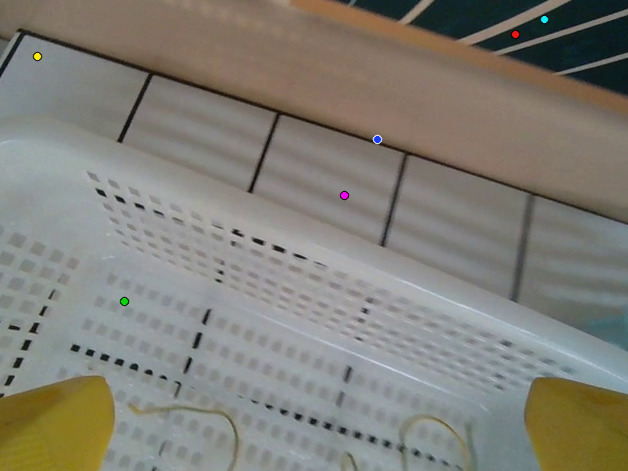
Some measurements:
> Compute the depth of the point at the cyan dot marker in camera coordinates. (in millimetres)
183
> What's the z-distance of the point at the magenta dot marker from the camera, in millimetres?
301
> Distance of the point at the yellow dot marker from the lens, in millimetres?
305
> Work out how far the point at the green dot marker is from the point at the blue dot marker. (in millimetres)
205
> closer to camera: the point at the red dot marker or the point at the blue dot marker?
point at the red dot marker
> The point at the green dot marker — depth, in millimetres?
263
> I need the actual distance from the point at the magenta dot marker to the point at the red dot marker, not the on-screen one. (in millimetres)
143
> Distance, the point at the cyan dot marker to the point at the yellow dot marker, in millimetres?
329
